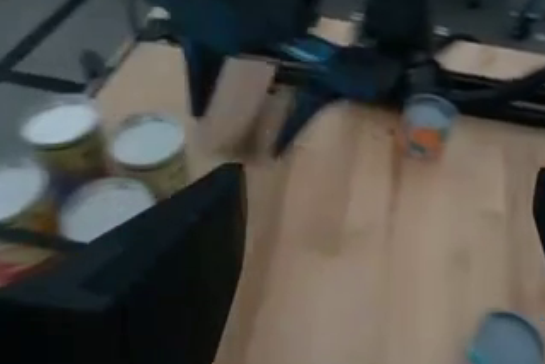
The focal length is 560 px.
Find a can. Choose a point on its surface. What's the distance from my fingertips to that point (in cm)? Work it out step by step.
Where the fingertips would meet: pixel (403, 198), depth ≈ 11.0 cm
Can: pixel (149, 137), depth ≈ 49.8 cm
Forward = object depth − fingertip depth = 49.8 − 11.0 = 38.8 cm
Right of the fingertips ≈ -19.3 cm
Down from the fingertips ≈ 1.3 cm
Distance = √(forward² + right² + down²) = √(38.8² + (-19.3)² + 1.3²) = 43.4 cm
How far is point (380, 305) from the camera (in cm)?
55.5
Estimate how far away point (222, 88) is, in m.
0.714
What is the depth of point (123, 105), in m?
0.676
